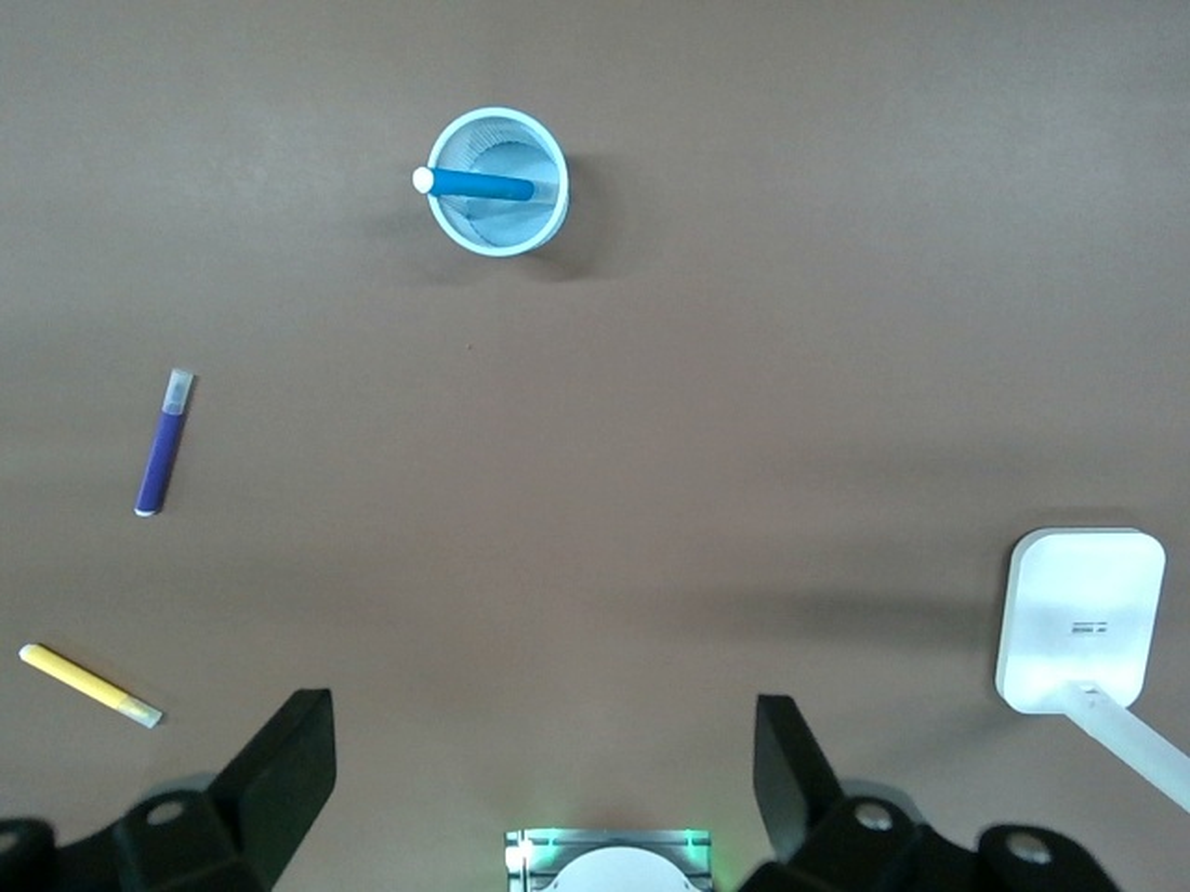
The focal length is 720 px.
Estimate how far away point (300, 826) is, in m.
0.135
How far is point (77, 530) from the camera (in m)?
0.625
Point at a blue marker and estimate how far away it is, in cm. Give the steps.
Position in the image: (151, 497)
Endpoints: (145, 515), (185, 372)
Size in pixels = sqrt((185 - 145)^2 + (515 - 372)^2) = 148 px
Actual size ≈ 13.0 cm
Distance = focal length * actual size / size in pixels = 720 * 13.0 / 148 = 63.2 cm
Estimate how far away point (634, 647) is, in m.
0.638
